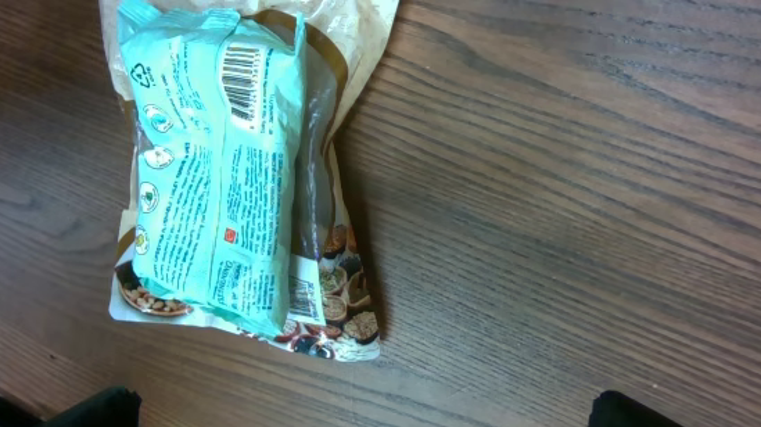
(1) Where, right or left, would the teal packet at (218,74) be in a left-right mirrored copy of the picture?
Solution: right
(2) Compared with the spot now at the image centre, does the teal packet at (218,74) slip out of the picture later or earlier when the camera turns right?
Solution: earlier
